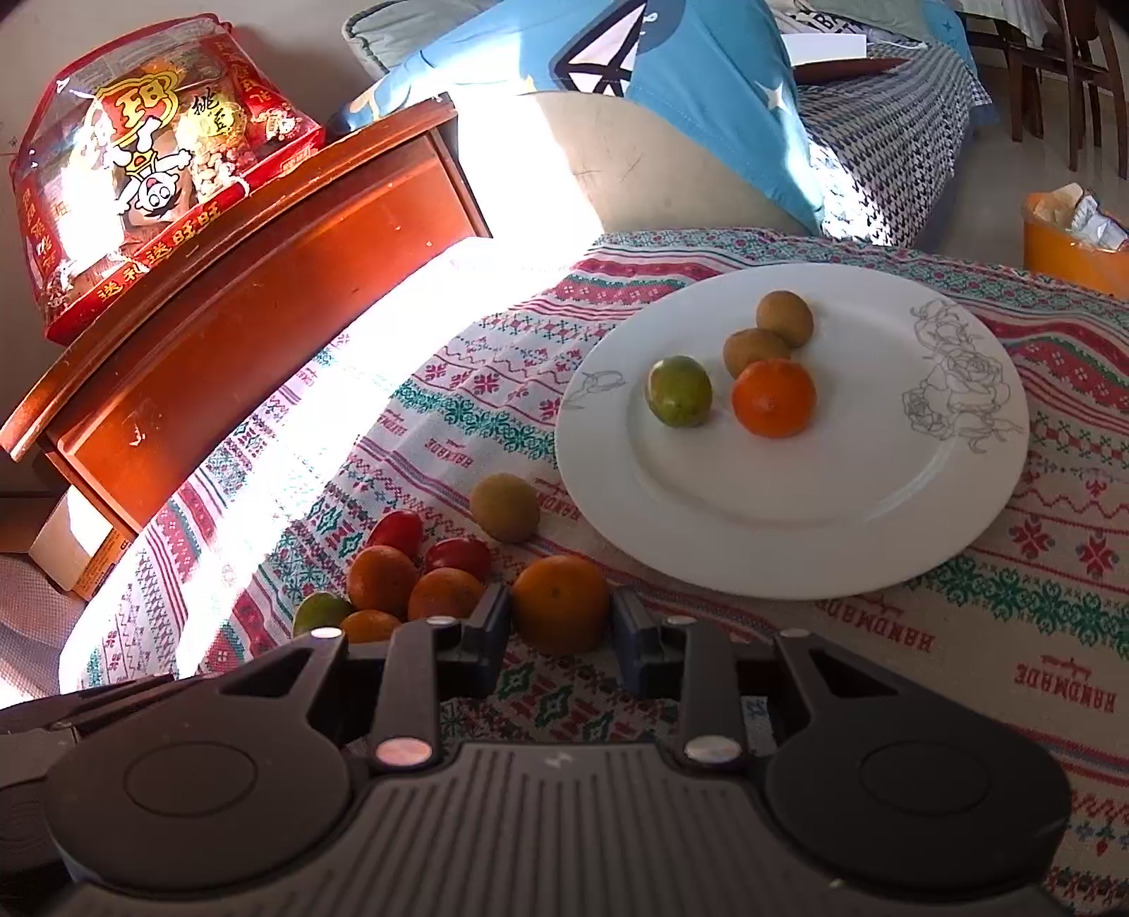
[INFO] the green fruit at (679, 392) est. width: 0.029 m
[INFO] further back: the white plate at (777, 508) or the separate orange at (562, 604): the white plate
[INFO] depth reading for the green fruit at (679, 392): 0.205 m
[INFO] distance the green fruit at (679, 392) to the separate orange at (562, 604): 0.110 m
